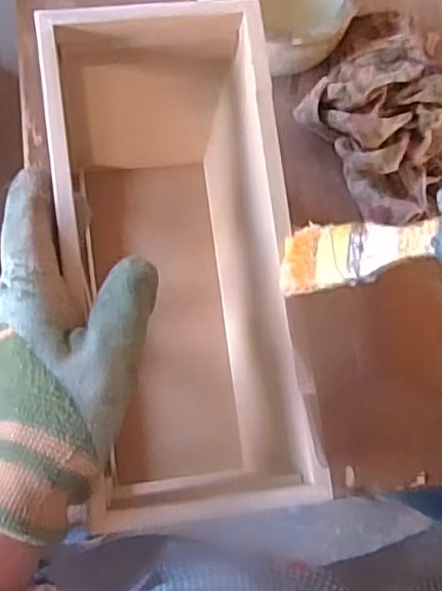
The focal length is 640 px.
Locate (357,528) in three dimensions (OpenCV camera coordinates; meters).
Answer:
(0.202, 0.352, 0.934)

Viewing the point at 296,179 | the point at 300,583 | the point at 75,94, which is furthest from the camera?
the point at 296,179

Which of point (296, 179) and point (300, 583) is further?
point (296, 179)

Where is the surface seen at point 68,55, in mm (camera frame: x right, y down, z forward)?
(-91, -138, 384)

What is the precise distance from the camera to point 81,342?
0.293 metres

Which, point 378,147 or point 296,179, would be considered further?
point 296,179

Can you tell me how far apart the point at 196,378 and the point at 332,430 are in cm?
12.6

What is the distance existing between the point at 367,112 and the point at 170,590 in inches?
16.12

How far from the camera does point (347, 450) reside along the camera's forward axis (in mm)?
540

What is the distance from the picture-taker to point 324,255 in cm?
32.8

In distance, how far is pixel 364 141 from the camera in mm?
530

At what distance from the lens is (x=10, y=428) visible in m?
0.275

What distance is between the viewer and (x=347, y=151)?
0.546 metres

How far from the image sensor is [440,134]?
545mm

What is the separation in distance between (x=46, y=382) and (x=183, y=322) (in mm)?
264

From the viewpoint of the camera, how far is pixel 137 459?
19.78 inches

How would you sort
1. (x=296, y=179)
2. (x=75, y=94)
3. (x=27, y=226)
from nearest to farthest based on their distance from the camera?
(x=27, y=226) → (x=75, y=94) → (x=296, y=179)

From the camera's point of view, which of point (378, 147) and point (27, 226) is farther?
point (378, 147)

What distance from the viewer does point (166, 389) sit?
522 millimetres

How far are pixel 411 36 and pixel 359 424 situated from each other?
31.6 centimetres

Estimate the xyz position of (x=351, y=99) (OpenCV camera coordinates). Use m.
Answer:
(0.099, -0.149, 0.522)

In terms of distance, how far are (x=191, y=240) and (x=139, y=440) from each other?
0.175 metres

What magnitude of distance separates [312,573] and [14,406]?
341 mm
